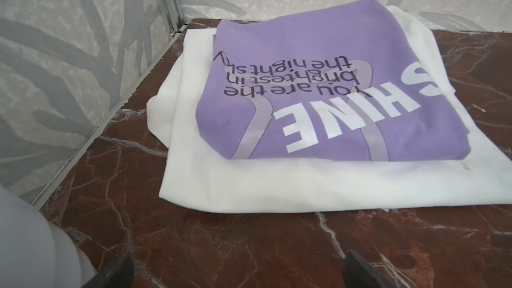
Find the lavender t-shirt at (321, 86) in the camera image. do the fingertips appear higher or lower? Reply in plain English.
The fingertips are lower in the camera image.
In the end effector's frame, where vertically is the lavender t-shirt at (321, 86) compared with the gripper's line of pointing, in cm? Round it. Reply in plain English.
Moving 5cm up aligns it.
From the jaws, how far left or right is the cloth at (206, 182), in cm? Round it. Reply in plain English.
About 2cm left, I think.
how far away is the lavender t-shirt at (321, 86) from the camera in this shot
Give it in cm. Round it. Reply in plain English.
Around 18cm.
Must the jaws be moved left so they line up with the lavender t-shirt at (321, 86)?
No.
